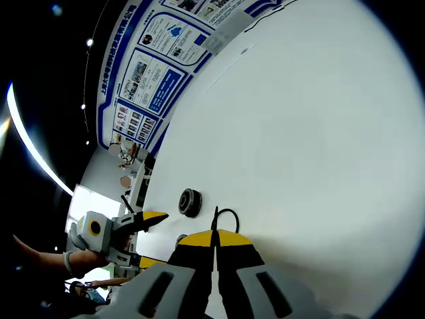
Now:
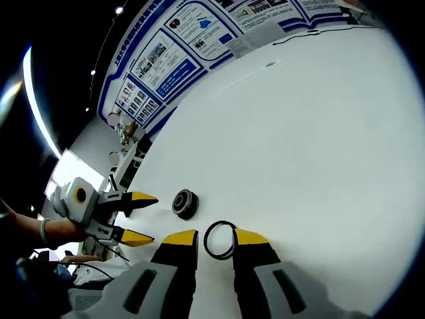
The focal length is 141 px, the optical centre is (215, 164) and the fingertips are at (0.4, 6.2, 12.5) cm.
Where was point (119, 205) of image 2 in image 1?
[133, 228]
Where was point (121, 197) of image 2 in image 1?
[133, 219]
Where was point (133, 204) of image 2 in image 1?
[146, 223]
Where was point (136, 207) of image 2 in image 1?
[150, 225]
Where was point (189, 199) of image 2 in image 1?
[192, 197]
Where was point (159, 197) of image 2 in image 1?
[168, 212]
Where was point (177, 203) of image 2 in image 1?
[182, 203]
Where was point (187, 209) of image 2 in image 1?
[191, 206]
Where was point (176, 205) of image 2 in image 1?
[181, 205]
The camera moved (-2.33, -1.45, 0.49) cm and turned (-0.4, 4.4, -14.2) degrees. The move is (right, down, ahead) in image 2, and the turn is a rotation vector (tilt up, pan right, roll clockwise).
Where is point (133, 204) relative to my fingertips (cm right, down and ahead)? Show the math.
Match in image 1: (146, 223)
Lens distortion: large, but it has little effect on this depth
With the camera's turn undone = (146, 223) rotated by (0.4, -4.4, 14.2) degrees = (119, 204)
Disparity in x = 119 - 133 = -14 px
Pixels from centre = 119 - 215 = -96 px
Depth = (focal length × move right - pixels from centre × move ahead) / disparity = (141 × (-2.33) - (-96) × 0.49) / (-14) = (-328.53 - (-47.04)) / (-14) = -281.49 / (-14) = 20.1 cm
Right of the camera ≈ -13.6 cm
Down from the camera ≈ 6.7 cm
Offset = (right, down, depth) - fingertips = (-13.6, 6.7, 20.1) - (0.4, 6.2, 12.5) = (-14.0, 0.5, 7.6) cm
Between the fingers? no
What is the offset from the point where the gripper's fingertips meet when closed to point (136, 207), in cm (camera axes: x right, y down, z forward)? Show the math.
Match in image 1: (150, 225)
Lens distortion: large, but it has little effect on this depth
With the camera's turn undone = (150, 225) rotated by (0.4, -4.4, 14.2) degrees = (123, 207)
Disparity in x = 123 - 136 = -13 px
Pixels from centre = 123 - 215 = -92 px
Depth = (focal length × move right - pixels from centre × move ahead) / disparity = (141 × (-2.33) - (-92) × 0.49) / (-13) = (-328.53 - (-45.08)) / (-13) = -283.45 / (-13) = 21.8 cm
Right of the camera ≈ -14.2 cm
Down from the camera ≈ 7.7 cm
Offset = (right, down, depth) - fingertips = (-14.2, 7.7, 21.8) - (0.4, 6.2, 12.5) = (-14.6, 1.5, 9.3) cm
Between the fingers? no
